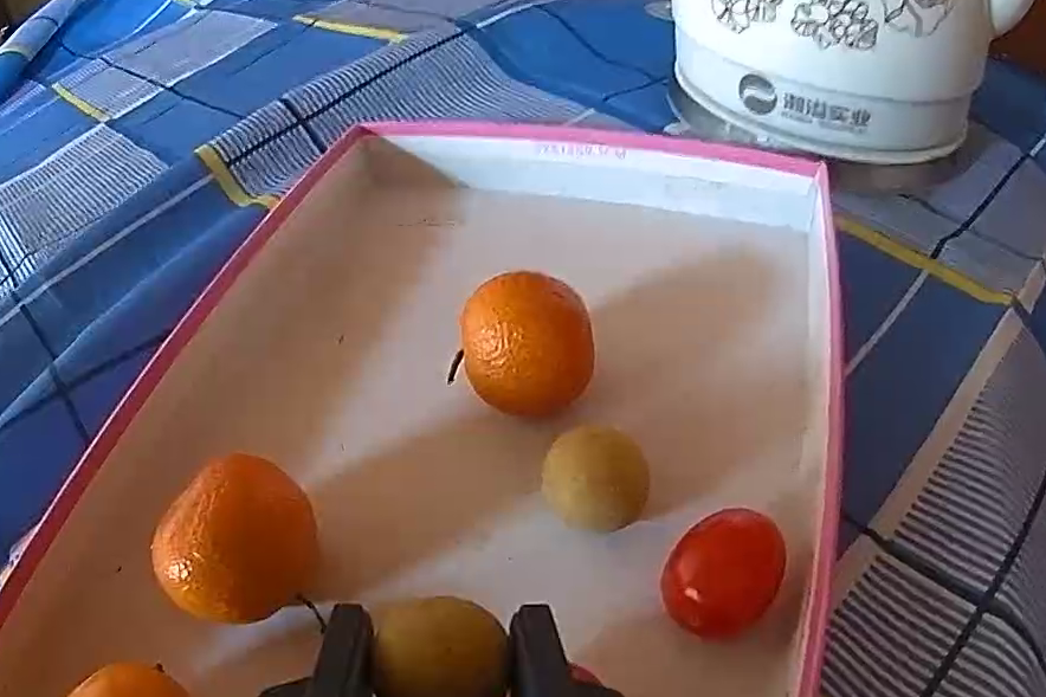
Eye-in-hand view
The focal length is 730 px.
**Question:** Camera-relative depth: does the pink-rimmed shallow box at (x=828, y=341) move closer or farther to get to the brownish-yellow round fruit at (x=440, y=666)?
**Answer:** closer

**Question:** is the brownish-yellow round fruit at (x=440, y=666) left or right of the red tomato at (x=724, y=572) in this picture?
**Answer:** left

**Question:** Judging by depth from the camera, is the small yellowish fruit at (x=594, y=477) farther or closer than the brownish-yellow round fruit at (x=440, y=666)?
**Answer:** farther

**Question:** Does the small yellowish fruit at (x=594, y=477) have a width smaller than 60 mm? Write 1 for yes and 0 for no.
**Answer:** 1

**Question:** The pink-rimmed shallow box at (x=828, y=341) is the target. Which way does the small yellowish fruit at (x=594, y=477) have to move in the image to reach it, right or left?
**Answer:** right

